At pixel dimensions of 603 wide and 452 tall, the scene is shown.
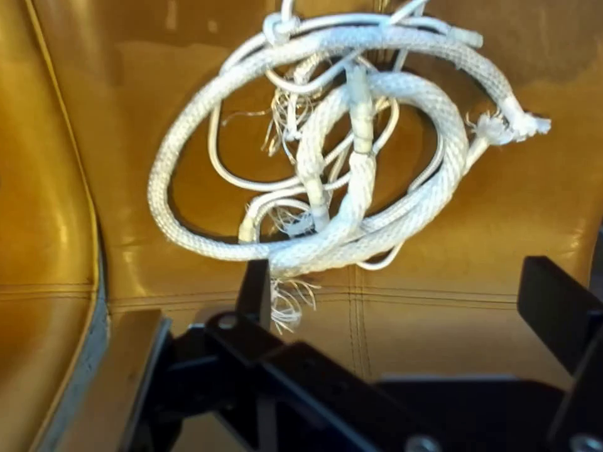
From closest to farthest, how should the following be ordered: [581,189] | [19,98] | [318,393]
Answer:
[318,393], [19,98], [581,189]

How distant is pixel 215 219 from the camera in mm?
376

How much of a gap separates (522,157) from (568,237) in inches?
3.67

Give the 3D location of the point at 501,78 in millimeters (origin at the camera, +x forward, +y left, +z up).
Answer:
(313, -137, 101)

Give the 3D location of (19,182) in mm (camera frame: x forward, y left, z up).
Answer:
(349, 209, 32)

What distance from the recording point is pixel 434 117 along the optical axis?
325mm

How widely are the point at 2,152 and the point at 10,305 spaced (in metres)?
0.121

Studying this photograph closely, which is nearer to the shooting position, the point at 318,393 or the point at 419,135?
the point at 318,393

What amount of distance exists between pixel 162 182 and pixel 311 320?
0.172 meters

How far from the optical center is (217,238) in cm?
38.5

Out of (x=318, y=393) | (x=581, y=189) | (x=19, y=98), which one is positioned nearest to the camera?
(x=318, y=393)

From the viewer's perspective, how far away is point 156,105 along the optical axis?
12.69 inches

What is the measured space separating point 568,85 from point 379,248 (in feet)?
0.596

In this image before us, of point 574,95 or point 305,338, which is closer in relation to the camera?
point 574,95

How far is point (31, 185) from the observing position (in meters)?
0.350

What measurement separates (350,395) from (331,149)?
0.904 ft

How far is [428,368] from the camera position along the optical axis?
380 millimetres

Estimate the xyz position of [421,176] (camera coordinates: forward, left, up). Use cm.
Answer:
(36.1, -9.5, 3.9)

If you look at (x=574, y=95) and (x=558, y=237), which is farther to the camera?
(x=558, y=237)

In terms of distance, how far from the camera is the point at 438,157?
35.3 centimetres

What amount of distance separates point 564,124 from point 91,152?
1.145 feet

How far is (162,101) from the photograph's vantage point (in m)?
0.321

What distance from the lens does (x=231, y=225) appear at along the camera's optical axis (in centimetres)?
38.0
